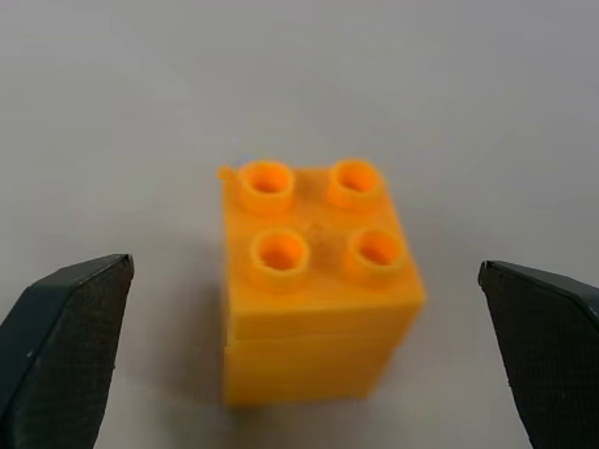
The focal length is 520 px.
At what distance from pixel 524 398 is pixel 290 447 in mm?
46

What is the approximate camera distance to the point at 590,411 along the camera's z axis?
69mm

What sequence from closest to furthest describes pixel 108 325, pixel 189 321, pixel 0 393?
pixel 0 393 → pixel 108 325 → pixel 189 321

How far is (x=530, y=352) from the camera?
0.084 meters

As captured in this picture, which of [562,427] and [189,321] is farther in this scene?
[189,321]

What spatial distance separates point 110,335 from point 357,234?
0.046 meters

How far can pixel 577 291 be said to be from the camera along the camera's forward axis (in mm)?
78

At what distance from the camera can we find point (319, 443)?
0.344 feet

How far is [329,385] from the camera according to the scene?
10.7cm

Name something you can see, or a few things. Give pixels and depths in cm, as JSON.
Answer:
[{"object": "cube", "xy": [315, 274], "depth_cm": 9.2}]

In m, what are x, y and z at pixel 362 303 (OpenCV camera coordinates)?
(0.011, 0.014, 0.089)

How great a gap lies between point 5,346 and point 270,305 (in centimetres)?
4.1

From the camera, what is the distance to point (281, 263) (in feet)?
0.306

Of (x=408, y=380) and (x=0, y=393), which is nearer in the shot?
(x=0, y=393)

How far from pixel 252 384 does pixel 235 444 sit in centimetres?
1.3

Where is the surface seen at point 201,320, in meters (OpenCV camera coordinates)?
(-0.022, 0.022, 0.117)

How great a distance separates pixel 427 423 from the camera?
106mm

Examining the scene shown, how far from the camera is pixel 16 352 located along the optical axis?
0.060 meters
